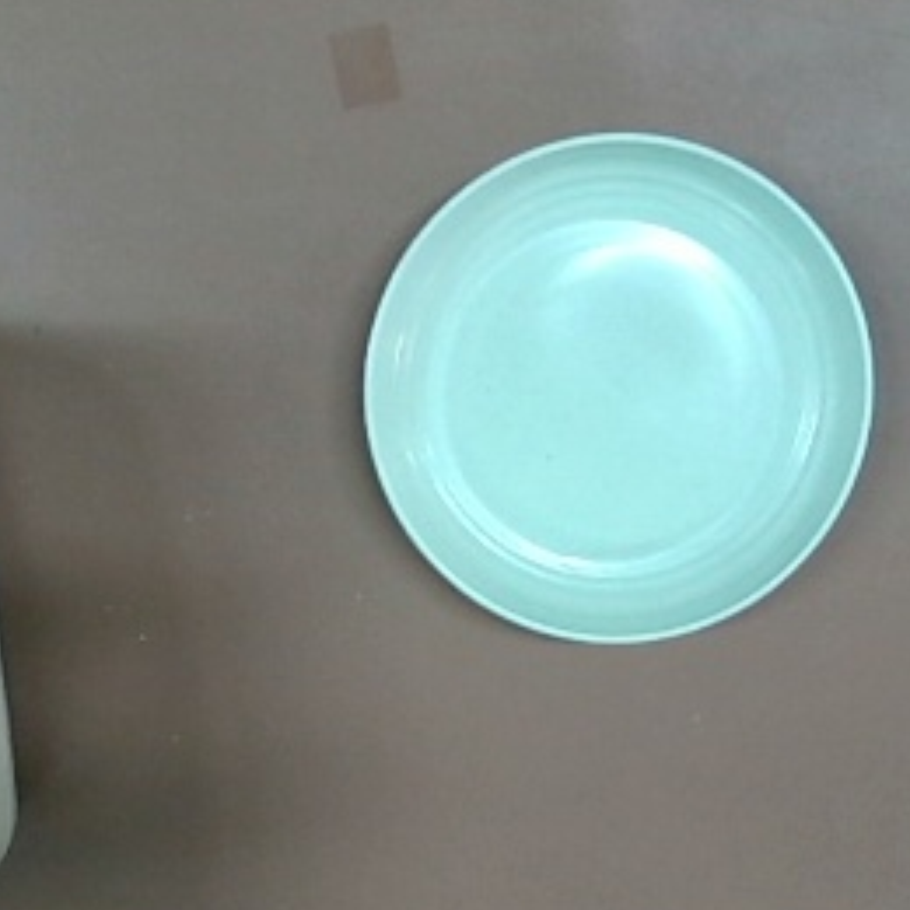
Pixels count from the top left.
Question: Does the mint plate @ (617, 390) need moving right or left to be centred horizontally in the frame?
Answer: left

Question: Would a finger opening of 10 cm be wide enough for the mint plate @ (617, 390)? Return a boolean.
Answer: false

